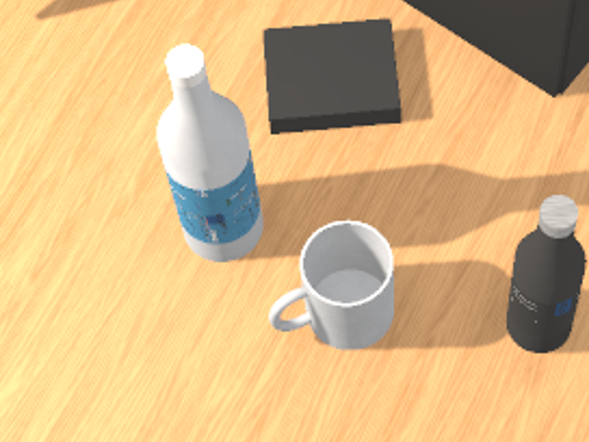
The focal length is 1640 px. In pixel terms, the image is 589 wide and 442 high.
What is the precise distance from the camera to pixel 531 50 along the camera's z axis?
1.55m

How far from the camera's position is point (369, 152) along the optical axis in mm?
1581

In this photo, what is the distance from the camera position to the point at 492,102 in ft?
5.24

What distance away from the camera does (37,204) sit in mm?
1580

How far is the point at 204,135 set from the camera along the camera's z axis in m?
1.35

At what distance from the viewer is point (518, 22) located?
5.015 feet

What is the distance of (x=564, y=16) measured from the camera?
57.64 inches

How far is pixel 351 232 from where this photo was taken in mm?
1453

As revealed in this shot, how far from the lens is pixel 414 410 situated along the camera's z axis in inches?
57.77
